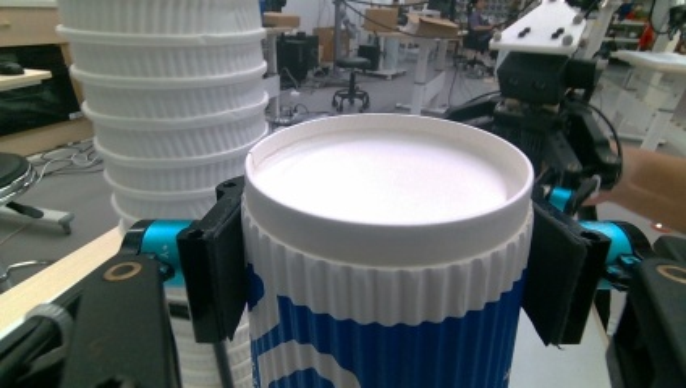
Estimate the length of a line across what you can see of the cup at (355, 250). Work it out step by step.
Actual size ≈ 6.0 cm
Opposite edges: (246, 250), (528, 250)
Apparent size = 528 − 246 = 282 px
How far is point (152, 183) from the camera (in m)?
0.145
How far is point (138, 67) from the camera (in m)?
0.124
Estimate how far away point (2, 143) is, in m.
1.997
